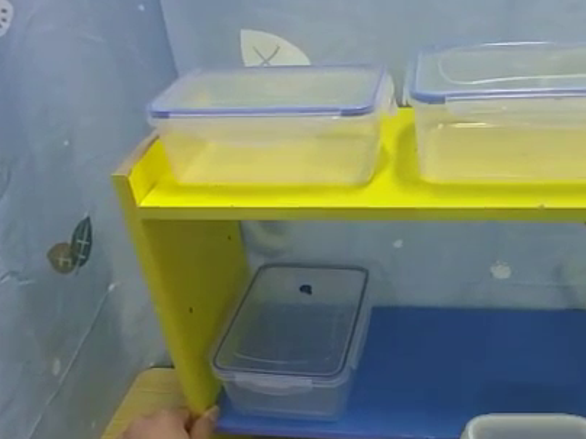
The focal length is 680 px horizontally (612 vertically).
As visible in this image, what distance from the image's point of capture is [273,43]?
62.4 centimetres

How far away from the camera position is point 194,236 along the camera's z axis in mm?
612

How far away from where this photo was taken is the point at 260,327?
64.1 cm

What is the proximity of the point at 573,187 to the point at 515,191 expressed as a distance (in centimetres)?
3.7

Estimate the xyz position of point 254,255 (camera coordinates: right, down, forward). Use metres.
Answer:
(-0.043, 0.045, 0.767)

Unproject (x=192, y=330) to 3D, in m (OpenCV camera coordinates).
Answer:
(-0.089, 0.110, 0.602)

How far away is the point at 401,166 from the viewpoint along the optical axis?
508 mm

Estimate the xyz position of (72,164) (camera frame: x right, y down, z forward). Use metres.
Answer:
(-0.231, -0.063, 0.737)

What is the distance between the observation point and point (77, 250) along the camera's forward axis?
2.449 ft

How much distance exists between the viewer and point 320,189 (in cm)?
49.0

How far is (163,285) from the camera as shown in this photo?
1.804 ft

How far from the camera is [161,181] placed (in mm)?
529

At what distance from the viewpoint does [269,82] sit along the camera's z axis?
64.1cm
